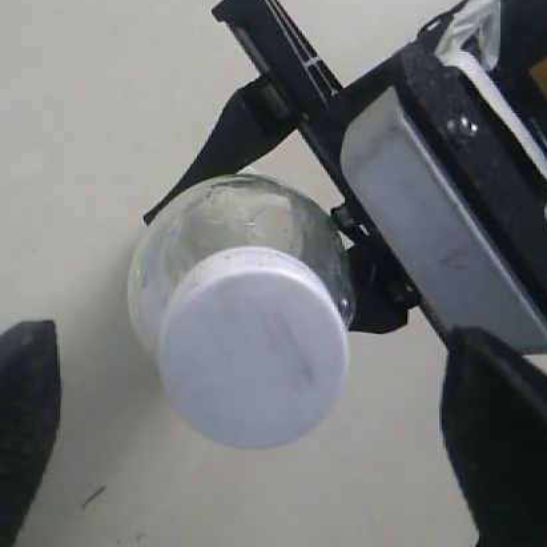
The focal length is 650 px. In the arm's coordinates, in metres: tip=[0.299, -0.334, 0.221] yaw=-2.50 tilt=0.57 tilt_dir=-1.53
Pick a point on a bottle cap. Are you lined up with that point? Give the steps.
Bottle cap: at (253, 362)
Spot straight below the gripper: (260, 372)
Gap right in the picture ≈ 0.000 m
Gap up in the picture ≈ 0.001 m
Picture right, in the arm's axes = (cos(yaw), sin(yaw)) = (cos(-2.50), sin(-2.50)) = (-0.801, -0.598)
Picture up, in the arm's axes = (-sin(yaw), cos(yaw)) = (0.598, -0.801)
Move = gap right · picture right + gap up · picture up = 0.000 · (-0.801, -0.598) + 0.001 · (0.598, -0.801) = (0.001, -0.001) m
Target = tip + move = (0.299, -0.334) + (0.001, -0.001) = (0.300, -0.335) m
Length of the move = √(0.001² + (-0.001)²) = 0.001 m
Lined up (within 0.02 m)? 0.001 < 0.02, so yes
